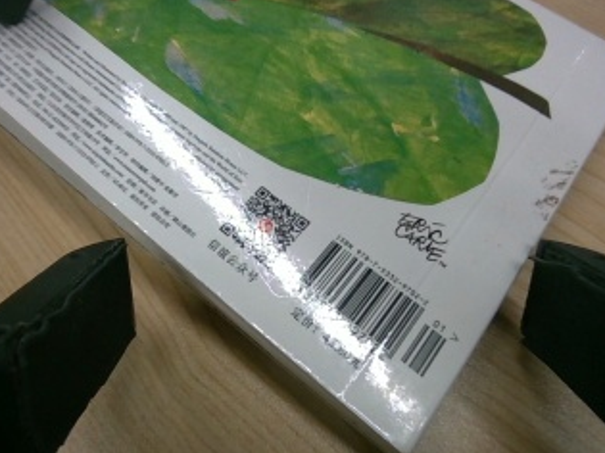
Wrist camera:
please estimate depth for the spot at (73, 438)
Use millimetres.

It's 90 mm away.

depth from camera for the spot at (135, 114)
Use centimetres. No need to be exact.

About 9 cm.

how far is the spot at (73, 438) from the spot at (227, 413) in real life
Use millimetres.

About 34 mm apart.

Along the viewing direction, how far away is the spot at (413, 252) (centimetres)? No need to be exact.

Depth: 8 cm.

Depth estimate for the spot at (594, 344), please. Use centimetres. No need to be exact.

Close to 7 cm.

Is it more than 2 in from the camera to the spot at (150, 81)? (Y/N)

Y

